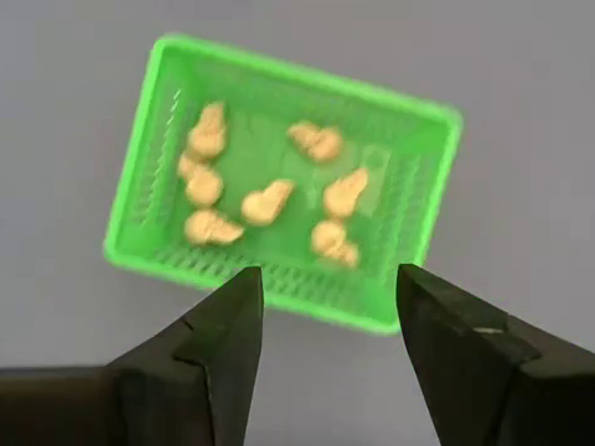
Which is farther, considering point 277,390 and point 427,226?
point 277,390

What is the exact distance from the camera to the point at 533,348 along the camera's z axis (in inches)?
2.49

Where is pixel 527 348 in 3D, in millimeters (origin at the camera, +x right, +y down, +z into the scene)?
(36, 20, 63)

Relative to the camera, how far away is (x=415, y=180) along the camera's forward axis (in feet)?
0.707

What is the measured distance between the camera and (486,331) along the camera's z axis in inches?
2.71

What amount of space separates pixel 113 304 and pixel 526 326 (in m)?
0.240

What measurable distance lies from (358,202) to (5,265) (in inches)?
8.80

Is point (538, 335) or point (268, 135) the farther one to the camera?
point (268, 135)

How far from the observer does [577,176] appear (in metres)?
0.255

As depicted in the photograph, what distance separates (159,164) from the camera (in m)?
0.214

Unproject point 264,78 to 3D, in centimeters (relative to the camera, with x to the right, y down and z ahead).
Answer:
(-1.6, -7.1, 19.9)

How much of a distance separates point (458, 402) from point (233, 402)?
0.139ft

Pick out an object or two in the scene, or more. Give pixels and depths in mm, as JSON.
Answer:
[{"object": "green tray", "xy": [282, 186], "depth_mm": 233}]

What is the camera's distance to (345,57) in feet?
0.812

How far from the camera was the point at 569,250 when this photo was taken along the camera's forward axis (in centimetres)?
25.7

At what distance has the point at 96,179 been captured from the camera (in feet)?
0.809

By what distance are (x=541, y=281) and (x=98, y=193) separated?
28.3cm

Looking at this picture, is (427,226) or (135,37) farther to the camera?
(135,37)
